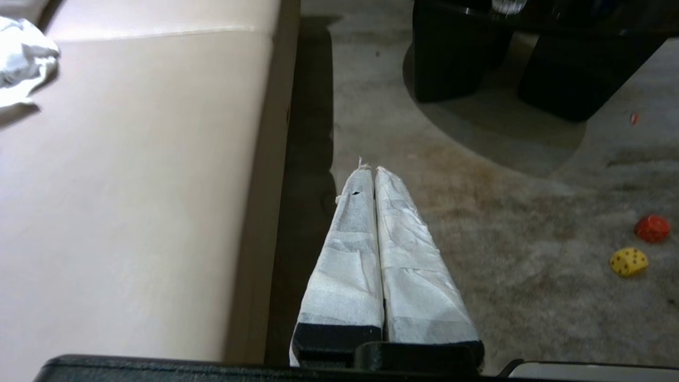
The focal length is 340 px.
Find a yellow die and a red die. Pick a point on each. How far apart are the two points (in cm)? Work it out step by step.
Yellow die: pixel (628, 261), depth ≈ 76.7 cm
Red die: pixel (651, 228), depth ≈ 82.0 cm
Difference in the image plane ≈ 12.3 cm
Depth difference = 82.0 − 76.7 = 5.3 cm
Distance = √(difference in the image plane² + depth difference²) = √(12.3² + 5.3²) = 13.4 cm
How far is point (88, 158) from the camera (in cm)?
44.7
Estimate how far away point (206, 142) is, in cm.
47.0
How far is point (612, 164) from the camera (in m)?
1.008
